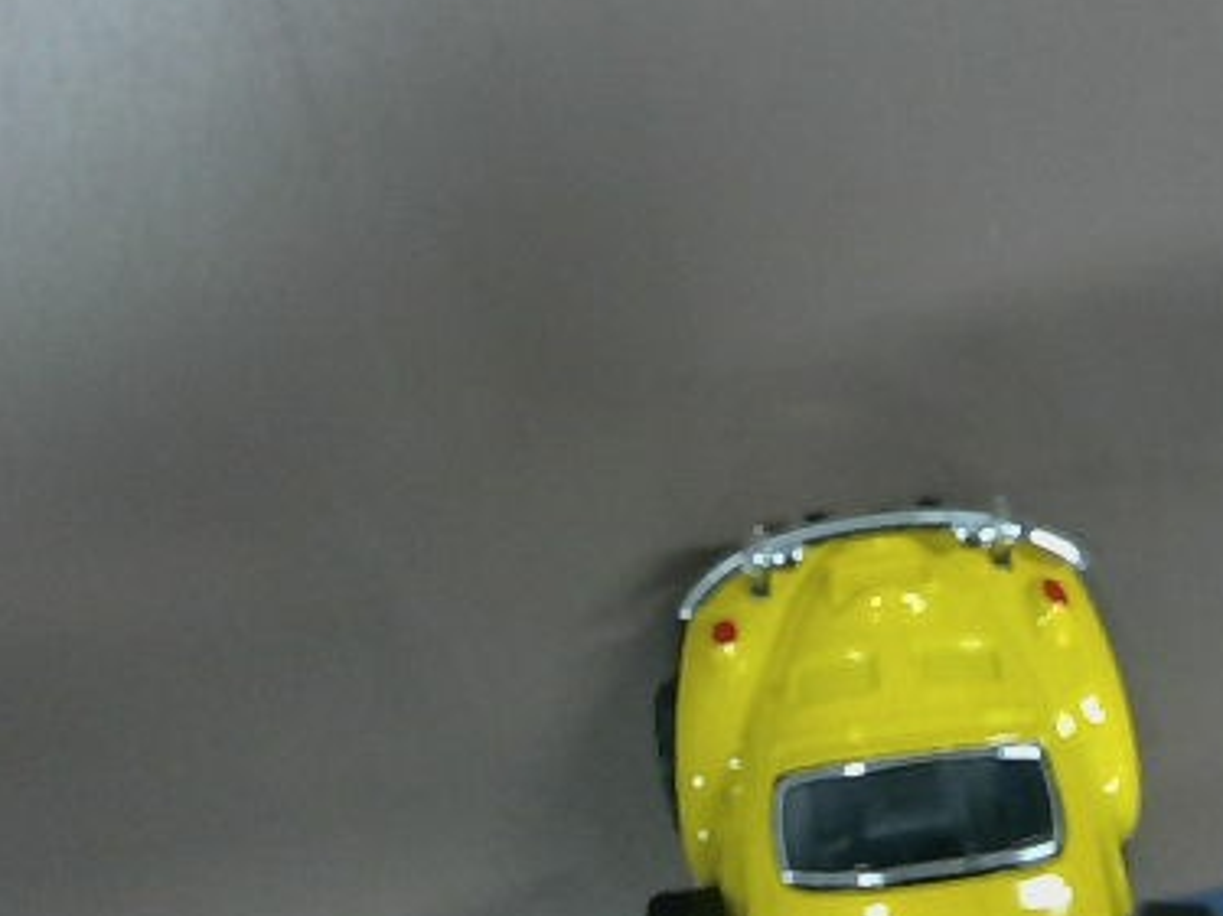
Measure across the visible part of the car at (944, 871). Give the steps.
Actual size ~ 3.8 cm
Opposite edges: (710, 889), (1123, 859)
Apparent size = sqrt((1123 - 710)**2 + (889 - 859)**2) = 414 px
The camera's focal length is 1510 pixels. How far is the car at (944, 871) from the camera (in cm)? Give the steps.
Depth = focal length * actual size / apparent size = 1510 * 3.8 / 414 = 13.9 cm
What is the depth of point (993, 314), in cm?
15.9
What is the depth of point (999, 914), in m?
0.13
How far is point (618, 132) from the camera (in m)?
0.15
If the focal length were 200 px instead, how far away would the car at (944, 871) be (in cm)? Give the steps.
Depth = focal length * actual size / apparent size = 200 * 3.8 / 414 = 1.8 cm
